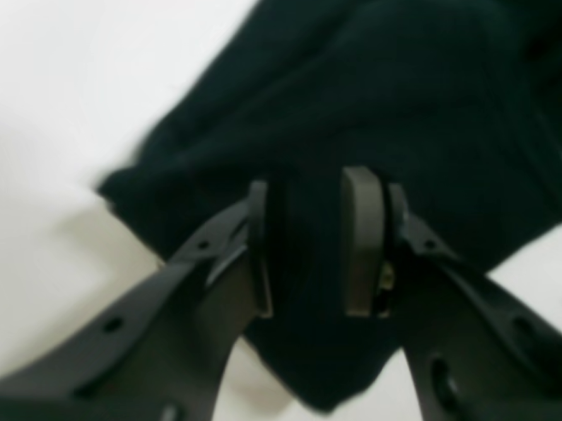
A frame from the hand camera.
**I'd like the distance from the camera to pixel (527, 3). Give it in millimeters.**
175mm

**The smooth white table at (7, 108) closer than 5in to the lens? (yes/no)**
no

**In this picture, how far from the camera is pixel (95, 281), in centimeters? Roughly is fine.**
17cm

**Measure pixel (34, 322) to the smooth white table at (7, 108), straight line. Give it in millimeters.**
98mm

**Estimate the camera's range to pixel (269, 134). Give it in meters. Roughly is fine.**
0.15m

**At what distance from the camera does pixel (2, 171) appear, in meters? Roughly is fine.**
0.17m

